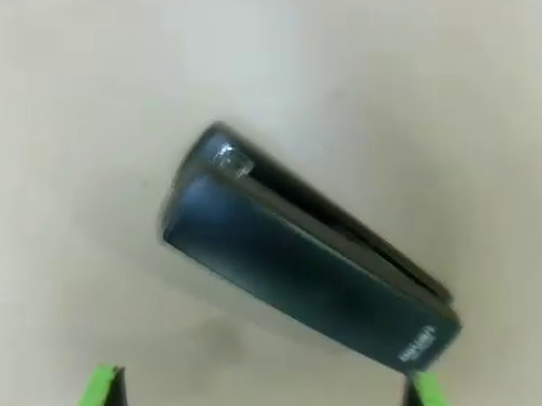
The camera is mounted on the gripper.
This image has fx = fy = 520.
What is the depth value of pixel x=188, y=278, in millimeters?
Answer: 216
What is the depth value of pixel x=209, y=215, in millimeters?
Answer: 154
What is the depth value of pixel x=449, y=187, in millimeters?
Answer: 188
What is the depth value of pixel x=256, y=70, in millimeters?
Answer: 191
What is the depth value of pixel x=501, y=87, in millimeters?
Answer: 176
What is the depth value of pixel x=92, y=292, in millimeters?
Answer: 226
